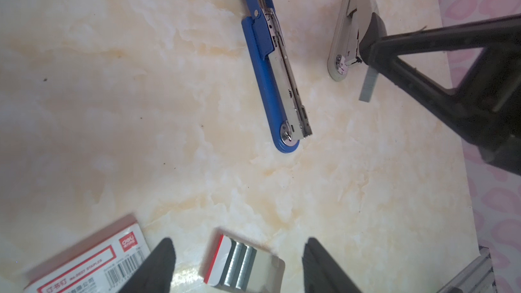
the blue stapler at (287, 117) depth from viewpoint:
24.3 centimeters
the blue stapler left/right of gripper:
right
